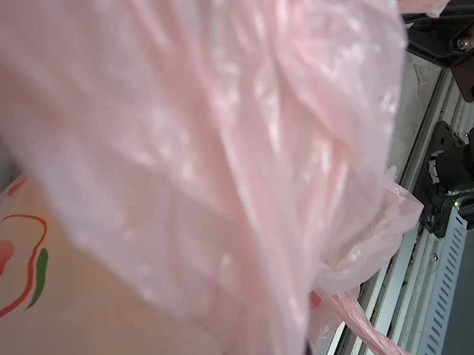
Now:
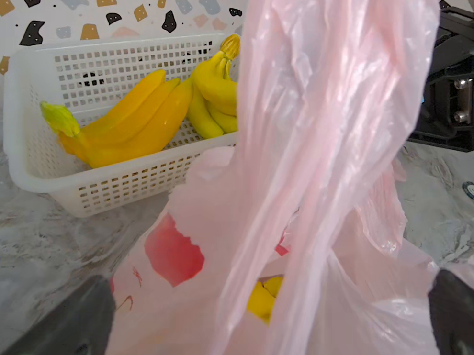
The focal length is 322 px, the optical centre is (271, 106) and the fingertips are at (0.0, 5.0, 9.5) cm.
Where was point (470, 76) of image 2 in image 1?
out of view
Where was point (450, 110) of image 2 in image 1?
[458, 35]
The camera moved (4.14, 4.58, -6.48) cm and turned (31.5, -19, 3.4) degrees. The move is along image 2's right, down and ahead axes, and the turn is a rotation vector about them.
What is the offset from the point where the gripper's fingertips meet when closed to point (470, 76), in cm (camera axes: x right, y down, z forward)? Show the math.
In image 1: out of view, so can't triangulate
Depth ≈ 17.8 cm
Right of the camera = (x − centre x) × depth ÷ focal length = (470 − 271) × 17.8 ÷ 322 = 11.0 cm
Down from the camera = (y − centre y) × depth ÷ focal length = (76 − 106) × 17.8 ÷ 322 = -1.7 cm
From the fingertips = (right, down, depth) − fingertips = (11.0, -1.7, 17.8) − (0.0, 5.0, 9.5) = (11.0, -6.7, 8.3) cm
Would the fingertips close on that exact spot? no
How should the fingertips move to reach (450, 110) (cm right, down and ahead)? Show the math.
In image 1: (458, 35)
Lens distortion: small
Without the rotation = (458, 35) rotated by (-31.5, 19, -3.4) degrees = (651, 206)
Disparity in x = 651 − 450 = 201 px
Pixels from centre = 651 − 271 = 380 px
Depth = (focal length × move right − pixels from centre × move ahead) ÷ disparity = (322 × 4.14 − 380 × (-6.48)) ÷ 201 = (1333.08 − (-2462.4)) ÷ 201 = 3795.48 ÷ 201 = 18.9 cm
Right of the camera = (x − centre x) × depth ÷ focal length = (450 − 271) × 18.9 ÷ 322 = 10.5 cm
Down from the camera = (y − centre y) × depth ÷ focal length = (110 − 106) × 18.9 ÷ 322 = 0.2 cm
From the fingertips = (right, down, depth) − fingertips = (10.5, 0.2, 18.9) − (0.0, 5.0, 9.5) = (10.5, -4.8, 9.4) cm
Would the fingertips close on that exact spot? no
